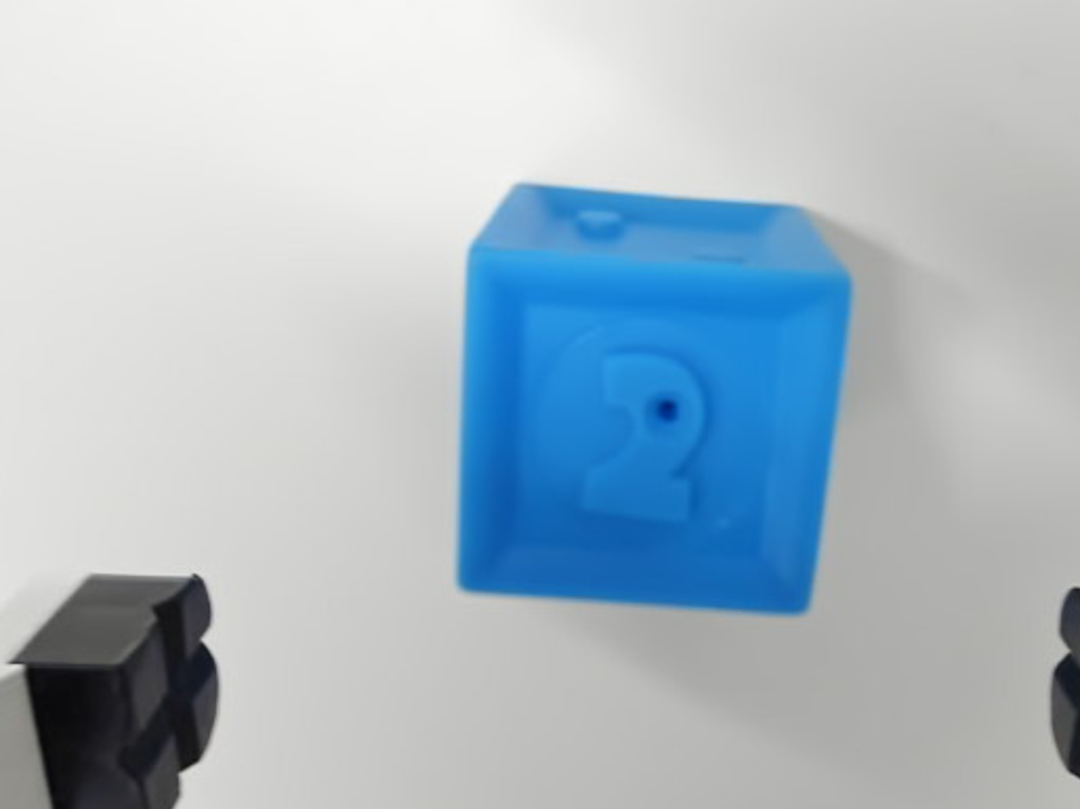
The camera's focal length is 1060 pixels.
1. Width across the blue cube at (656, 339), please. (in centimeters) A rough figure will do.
From the image, the width of the blue cube at (656, 339) is estimated at 5 cm.
